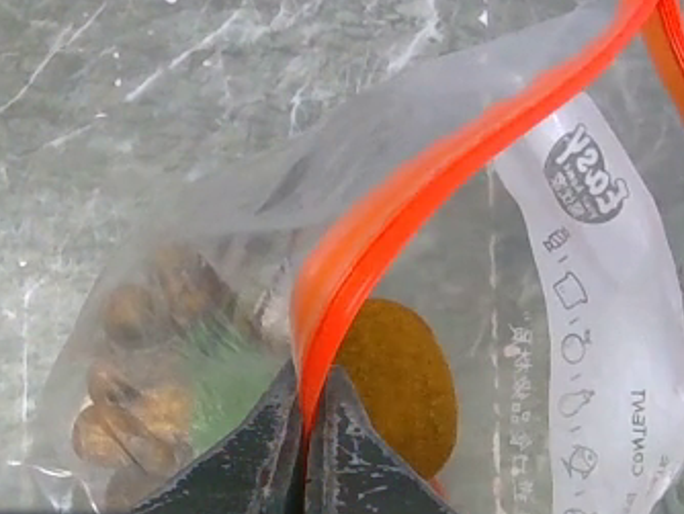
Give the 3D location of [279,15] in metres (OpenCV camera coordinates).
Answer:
(-0.034, -0.131, 0.441)

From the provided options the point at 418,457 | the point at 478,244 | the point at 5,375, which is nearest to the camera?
the point at 418,457

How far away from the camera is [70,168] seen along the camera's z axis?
1.258ft

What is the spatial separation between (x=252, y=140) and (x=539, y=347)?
0.18 m

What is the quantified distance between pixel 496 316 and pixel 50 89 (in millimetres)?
249

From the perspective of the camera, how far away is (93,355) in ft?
1.12

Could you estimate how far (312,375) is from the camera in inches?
4.92

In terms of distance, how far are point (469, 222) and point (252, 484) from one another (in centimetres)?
34.6

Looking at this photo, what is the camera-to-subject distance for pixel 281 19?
441 millimetres

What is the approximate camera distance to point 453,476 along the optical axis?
1.225 ft

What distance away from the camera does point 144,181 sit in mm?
390

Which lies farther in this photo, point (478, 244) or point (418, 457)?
point (478, 244)

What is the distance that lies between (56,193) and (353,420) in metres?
0.30

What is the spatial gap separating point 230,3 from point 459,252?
0.18 meters

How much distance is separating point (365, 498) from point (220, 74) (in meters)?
0.36

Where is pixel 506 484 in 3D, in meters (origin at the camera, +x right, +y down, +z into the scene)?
(0.079, 0.109, 0.378)

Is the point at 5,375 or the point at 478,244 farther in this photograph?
the point at 478,244

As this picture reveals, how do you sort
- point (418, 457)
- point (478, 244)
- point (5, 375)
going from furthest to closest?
point (478, 244) → point (5, 375) → point (418, 457)

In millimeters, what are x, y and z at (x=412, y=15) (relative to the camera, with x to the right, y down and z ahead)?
(41, -138, 462)

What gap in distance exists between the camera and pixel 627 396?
0.19 metres

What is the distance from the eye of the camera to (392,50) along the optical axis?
0.45 metres

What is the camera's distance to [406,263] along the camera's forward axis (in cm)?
40.6
